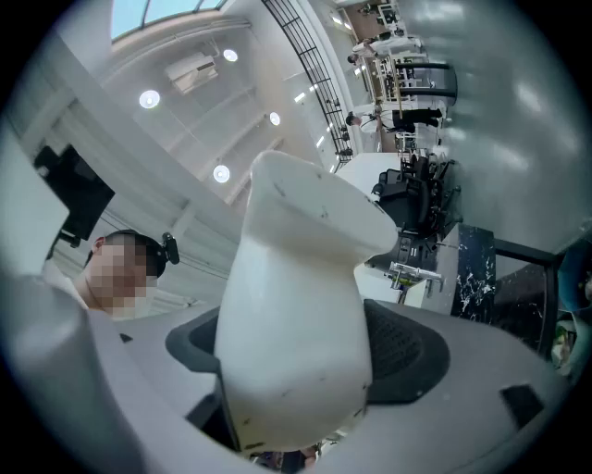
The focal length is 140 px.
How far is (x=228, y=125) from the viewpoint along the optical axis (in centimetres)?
429.0

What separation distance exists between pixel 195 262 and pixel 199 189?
37.54 inches

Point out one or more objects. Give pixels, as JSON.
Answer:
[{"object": "white soap dish", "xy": [297, 305]}]

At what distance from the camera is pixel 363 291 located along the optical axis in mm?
1606

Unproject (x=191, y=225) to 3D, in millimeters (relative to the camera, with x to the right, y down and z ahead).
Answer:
(-1269, -85, 1457)

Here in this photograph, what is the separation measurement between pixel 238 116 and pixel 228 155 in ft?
5.672

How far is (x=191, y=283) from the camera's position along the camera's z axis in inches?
62.21

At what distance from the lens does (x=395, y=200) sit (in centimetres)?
180.1

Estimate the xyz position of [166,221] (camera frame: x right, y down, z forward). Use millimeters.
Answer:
(-1445, -119, 1219)

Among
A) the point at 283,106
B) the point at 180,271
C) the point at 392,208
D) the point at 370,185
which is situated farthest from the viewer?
the point at 283,106

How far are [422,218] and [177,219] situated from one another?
2736mm

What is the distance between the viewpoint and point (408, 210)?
5.089 feet

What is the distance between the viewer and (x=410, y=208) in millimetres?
1556

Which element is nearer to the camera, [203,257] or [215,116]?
[203,257]

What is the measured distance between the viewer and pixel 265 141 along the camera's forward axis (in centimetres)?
595.6

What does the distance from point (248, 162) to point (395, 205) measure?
5.926m

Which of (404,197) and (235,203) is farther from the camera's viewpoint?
(235,203)

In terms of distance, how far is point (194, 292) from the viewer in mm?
1625
